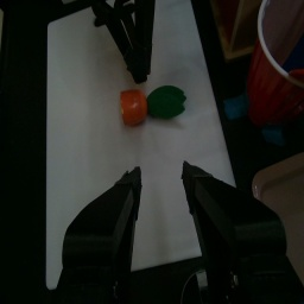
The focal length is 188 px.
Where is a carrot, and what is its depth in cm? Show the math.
Pixel: (134, 106)
Edge pixels: (121, 108), (146, 108)
Span in pixels = 146 - 121 = 25 px
Real span ≈ 3.5 cm
Distance = focal length × real span / span in pixels = 188 × 3.5 / 25 = 26.3 cm
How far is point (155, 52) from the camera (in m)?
0.316
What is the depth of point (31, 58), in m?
0.369
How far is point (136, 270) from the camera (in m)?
0.247
